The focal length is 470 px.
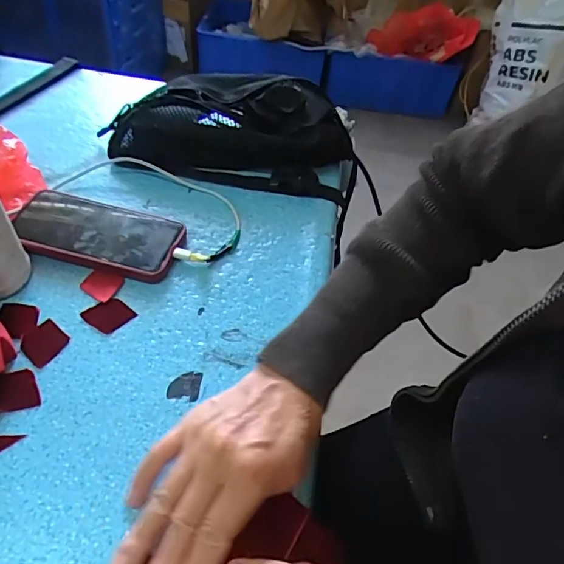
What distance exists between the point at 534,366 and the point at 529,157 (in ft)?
0.469

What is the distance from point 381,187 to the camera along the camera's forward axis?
1815 mm

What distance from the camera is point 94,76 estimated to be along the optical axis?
65.8 cm

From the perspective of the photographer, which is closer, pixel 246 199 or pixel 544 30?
pixel 246 199

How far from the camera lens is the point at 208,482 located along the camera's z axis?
0.290 meters

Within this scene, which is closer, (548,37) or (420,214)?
(420,214)

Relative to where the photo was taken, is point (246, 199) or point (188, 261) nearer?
point (188, 261)

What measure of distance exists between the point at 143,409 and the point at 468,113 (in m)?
2.255

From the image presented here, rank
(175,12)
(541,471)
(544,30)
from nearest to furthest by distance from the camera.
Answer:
(541,471) < (544,30) < (175,12)

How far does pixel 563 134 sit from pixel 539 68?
175.4 centimetres

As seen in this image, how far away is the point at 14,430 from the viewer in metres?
0.342

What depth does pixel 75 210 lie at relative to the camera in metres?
0.468

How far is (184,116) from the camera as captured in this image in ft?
1.709

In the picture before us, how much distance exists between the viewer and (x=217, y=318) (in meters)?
0.421

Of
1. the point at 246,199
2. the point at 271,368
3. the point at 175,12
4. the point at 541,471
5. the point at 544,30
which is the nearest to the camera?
the point at 541,471

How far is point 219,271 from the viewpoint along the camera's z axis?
456 millimetres

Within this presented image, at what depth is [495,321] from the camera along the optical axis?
1.118 m

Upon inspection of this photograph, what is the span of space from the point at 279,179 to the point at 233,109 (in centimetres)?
10.7

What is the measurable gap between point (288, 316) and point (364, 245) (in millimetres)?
100

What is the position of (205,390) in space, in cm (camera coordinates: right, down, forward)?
(-6.1, 8.7, 37.7)

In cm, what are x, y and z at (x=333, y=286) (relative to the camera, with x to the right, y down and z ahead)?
(4.0, 0.4, 36.2)

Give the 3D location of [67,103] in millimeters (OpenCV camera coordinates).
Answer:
(-281, -233, 615)

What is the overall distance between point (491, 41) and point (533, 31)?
0.239m
